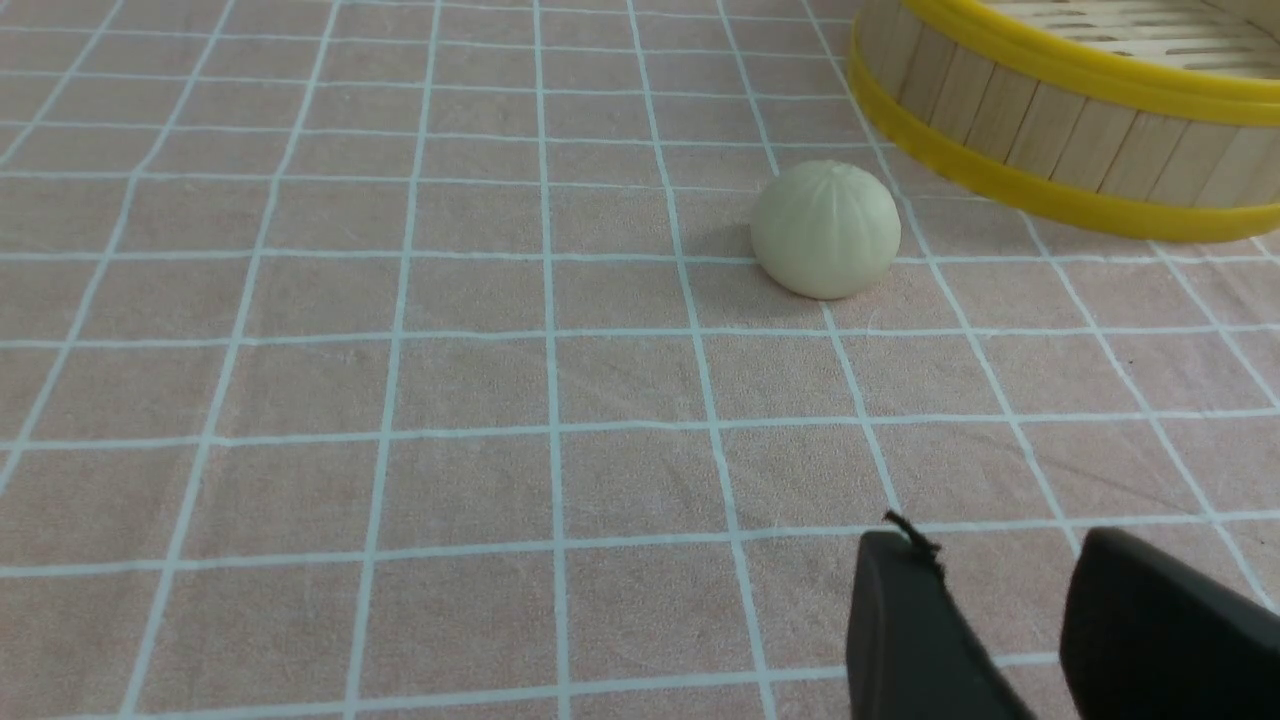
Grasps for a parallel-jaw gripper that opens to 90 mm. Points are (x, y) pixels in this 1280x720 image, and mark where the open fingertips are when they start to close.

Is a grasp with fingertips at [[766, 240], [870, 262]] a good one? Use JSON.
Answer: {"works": false, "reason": "too_narrow"}

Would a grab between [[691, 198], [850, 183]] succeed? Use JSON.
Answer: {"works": false, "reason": "misses"}

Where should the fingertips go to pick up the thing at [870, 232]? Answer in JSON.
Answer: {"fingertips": [[718, 225], [921, 278]]}

